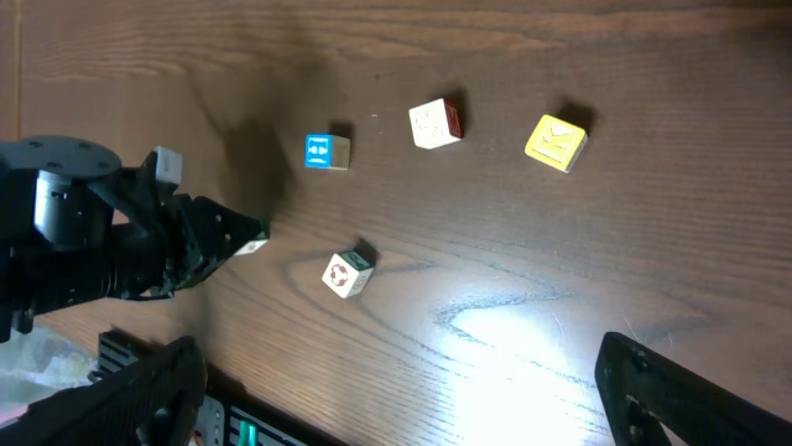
### If the photo is rotated 180 degrees, on which side of the white block @ (436, 124) does the yellow block @ (557, 141) appear, right or left?
Left

### To reach the yellow block @ (557, 141) starting at the white block @ (436, 124), which would be the wrong way to move in the image, right or left?
Left

